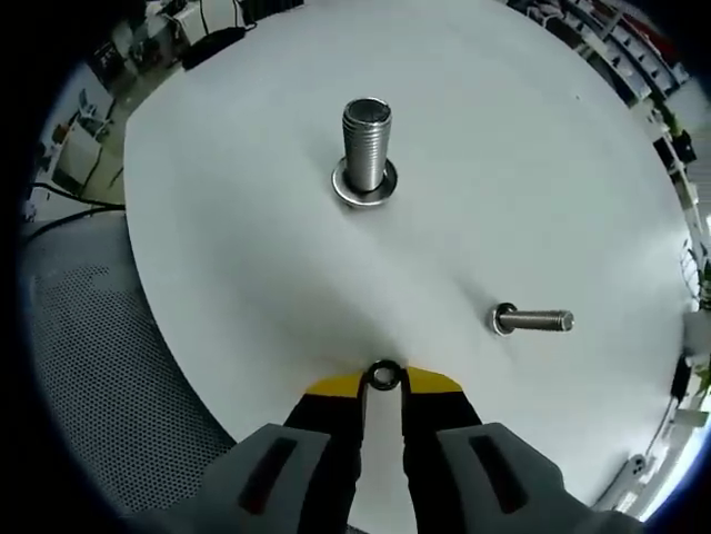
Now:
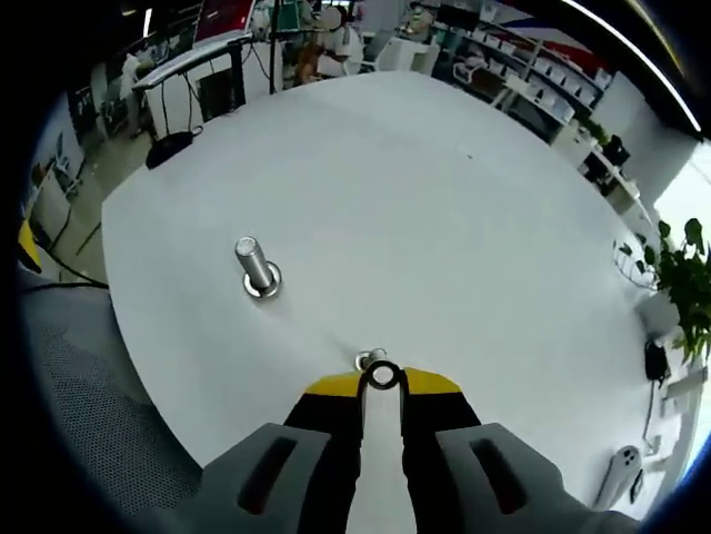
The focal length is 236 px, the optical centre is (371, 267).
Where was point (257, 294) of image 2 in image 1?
[353, 199]
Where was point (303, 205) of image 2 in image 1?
[413, 95]
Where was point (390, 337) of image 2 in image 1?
[525, 287]
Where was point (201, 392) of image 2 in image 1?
[251, 349]
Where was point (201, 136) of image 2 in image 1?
[255, 31]
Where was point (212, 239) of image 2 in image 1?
[278, 127]
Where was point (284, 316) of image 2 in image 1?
[394, 239]
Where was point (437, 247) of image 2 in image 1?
[566, 185]
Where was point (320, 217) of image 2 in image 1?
[438, 113]
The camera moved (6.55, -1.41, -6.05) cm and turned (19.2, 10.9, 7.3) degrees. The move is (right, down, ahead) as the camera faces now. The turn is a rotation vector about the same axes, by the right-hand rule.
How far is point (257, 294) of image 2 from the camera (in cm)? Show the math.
Same point in image 1: (353, 199)
Lens distortion: too large to triangulate
Estimated depth ≈ 18.8 cm
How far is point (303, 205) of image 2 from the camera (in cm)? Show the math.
Same point in image 1: (413, 95)
Lens distortion: too large to triangulate
Estimated depth ≈ 26.4 cm
